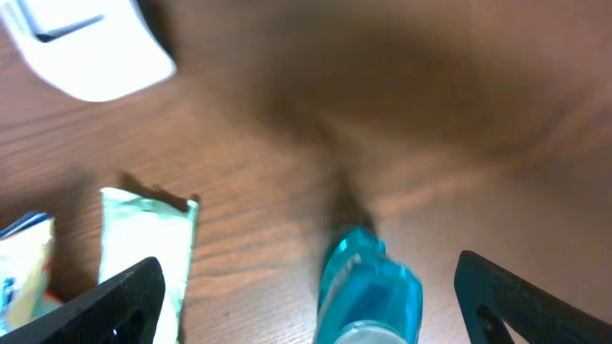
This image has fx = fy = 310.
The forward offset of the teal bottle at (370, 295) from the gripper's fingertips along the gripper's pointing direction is 0.8in.
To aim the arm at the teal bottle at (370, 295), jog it 1.1in to the right and 1.0in down.
